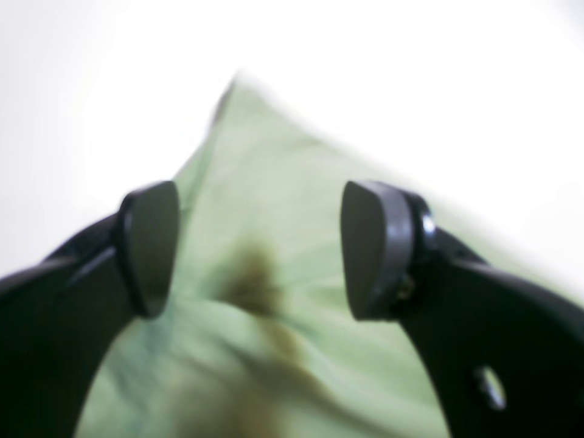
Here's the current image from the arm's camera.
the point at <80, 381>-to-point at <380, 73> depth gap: 16.0 centimeters
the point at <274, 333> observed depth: 16.8 centimeters
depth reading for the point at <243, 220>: 17.5 centimeters
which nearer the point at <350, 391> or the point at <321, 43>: the point at <350, 391>
